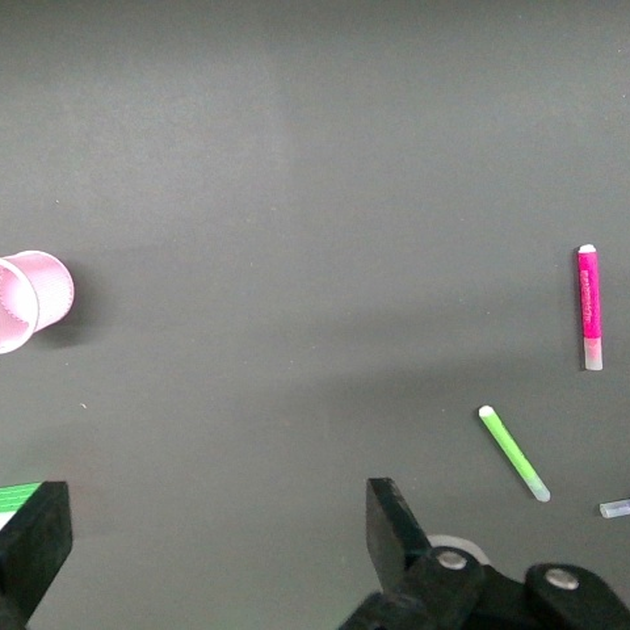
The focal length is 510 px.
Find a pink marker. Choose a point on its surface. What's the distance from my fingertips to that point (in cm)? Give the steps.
Where the fingertips would meet: pixel (220, 513), depth ≈ 16.4 cm
Pink marker: pixel (587, 256), depth ≈ 50.3 cm
Forward = object depth − fingertip depth = 50.3 − 16.4 = 33.9 cm
Right of the fingertips ≈ 34.5 cm
Down from the fingertips ≈ -12.6 cm
Straight-line distance = √(forward² + right² + down²) = √(33.9² + 34.5² + (-12.6)²) = 50.0 cm
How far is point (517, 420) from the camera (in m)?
0.550
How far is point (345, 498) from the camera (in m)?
0.577
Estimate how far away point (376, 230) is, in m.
0.515
